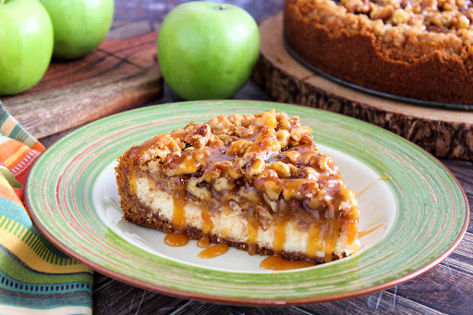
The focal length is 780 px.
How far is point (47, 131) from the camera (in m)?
0.494
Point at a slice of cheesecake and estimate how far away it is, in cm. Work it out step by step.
Location: (243, 188)
Opposite edges: (119, 164), (357, 211)
Span in the image = √((357 − 119)² + (211 − 164)²) = 243 px
Physical span ≈ 11.6 cm
Depth = focal length × physical span ÷ span in the image = 780 × 11.6 ÷ 243 = 37.2 cm
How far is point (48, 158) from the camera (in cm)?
40.8
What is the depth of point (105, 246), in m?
0.349
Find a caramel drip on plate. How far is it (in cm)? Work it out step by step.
Location: (284, 263)
Opposite edges: (260, 263), (314, 265)
Span in the image = √((314 − 260)² + (265 − 263)²) = 54 px
Physical span ≈ 2.5 cm
Depth = focal length × physical span ÷ span in the image = 780 × 2.5 ÷ 54 = 36.1 cm
